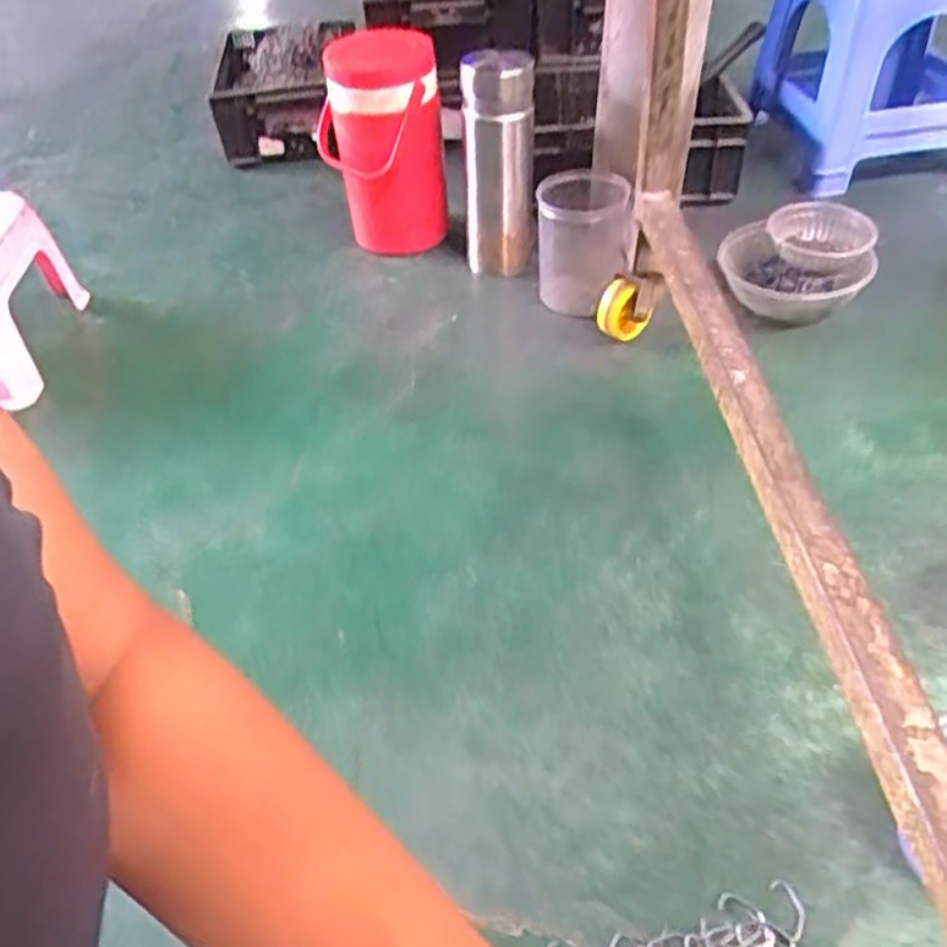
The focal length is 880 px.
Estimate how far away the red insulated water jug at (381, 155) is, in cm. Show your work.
Endpoints: (371, 28), (388, 255)
Real size ≈ 28.3 cm
Size in pixels = √((388 - 371)² + (255 - 28)²) = 228 px
Distance from the camera = focal length · real size / size in pixels = 880 · 28.3 / 228 = 109.2 cm
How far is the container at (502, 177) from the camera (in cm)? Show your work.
Endpoints: (496, 50), (496, 275)
Real size ≈ 26.5 cm
Size in pixels = 275 - 50 = 225 px
Distance from the camera = focal length · real size / size in pixels = 880 · 26.5 / 225 = 103.6 cm
